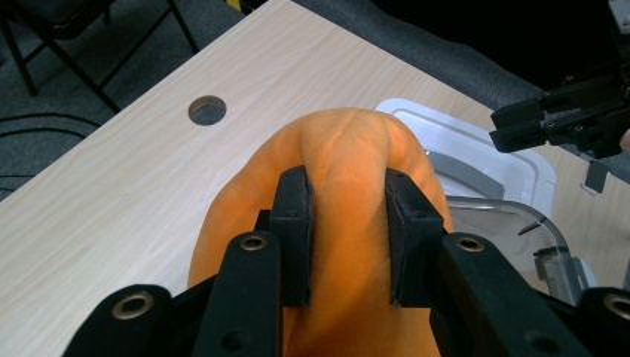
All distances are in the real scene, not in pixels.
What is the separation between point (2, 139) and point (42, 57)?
1.263 ft

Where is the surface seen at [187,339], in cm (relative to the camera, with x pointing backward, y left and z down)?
(-6.4, 2.5, 3.2)

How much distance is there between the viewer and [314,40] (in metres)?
0.497

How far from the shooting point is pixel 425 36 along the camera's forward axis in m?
1.242

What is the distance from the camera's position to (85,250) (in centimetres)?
33.6

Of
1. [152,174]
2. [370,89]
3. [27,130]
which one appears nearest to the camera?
[152,174]

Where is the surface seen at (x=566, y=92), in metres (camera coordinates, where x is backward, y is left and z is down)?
(-0.279, -0.220, -0.075)

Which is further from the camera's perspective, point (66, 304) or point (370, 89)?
point (370, 89)

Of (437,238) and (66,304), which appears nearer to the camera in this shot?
(437,238)

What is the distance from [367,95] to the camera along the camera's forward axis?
1.485ft

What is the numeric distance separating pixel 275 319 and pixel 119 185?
1.273 ft

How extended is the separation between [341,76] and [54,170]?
38.1 cm

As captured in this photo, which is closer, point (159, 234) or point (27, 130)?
point (159, 234)

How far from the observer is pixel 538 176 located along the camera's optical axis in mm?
401

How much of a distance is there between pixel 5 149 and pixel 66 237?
1093mm

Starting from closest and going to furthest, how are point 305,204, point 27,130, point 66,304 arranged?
point 305,204 < point 66,304 < point 27,130

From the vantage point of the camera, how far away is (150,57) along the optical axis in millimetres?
1290

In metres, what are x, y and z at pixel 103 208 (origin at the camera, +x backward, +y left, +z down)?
(-0.358, 0.236, 0.034)

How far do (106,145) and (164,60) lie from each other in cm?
105.3

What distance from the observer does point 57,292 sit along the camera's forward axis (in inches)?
12.47

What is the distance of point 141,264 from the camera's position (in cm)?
33.3

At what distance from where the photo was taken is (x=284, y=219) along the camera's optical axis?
7.7 cm

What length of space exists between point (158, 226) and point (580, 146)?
15.55 inches
